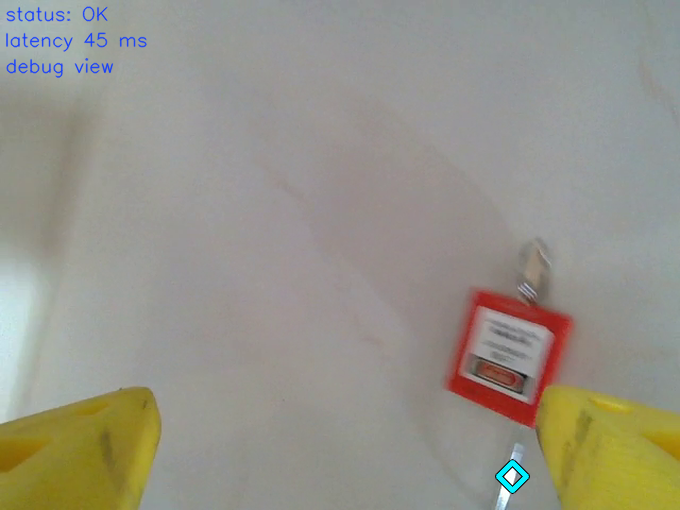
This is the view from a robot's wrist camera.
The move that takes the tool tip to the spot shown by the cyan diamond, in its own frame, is 0.07m right, 0.09m down and 0.05m forward.
